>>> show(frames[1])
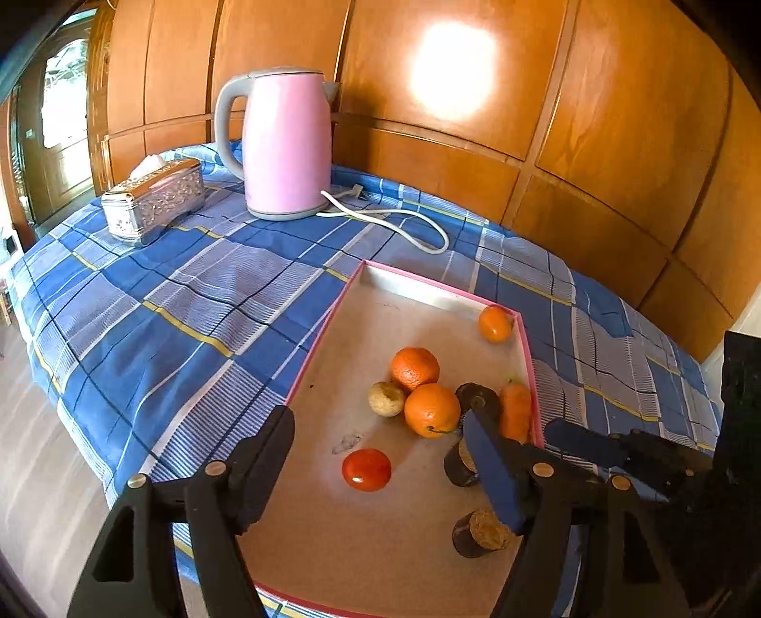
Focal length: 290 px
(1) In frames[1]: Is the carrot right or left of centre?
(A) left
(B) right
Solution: (B) right
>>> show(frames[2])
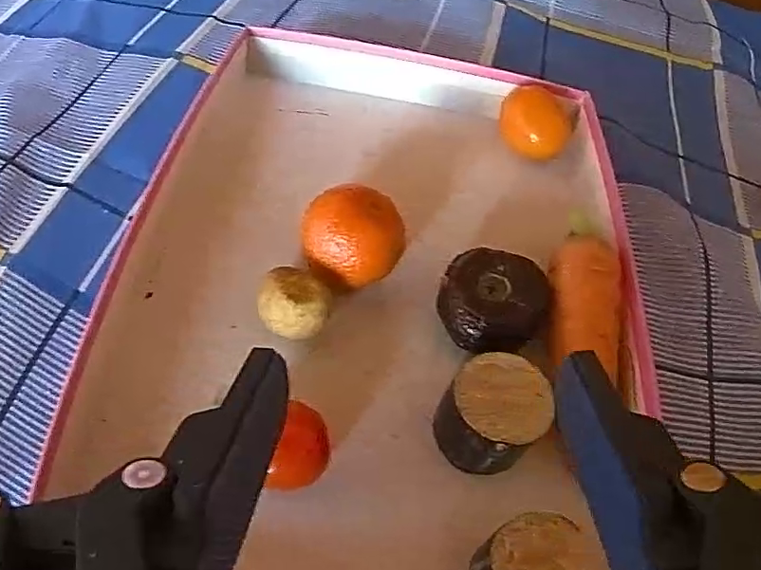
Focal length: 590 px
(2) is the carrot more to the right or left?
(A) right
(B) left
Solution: (A) right
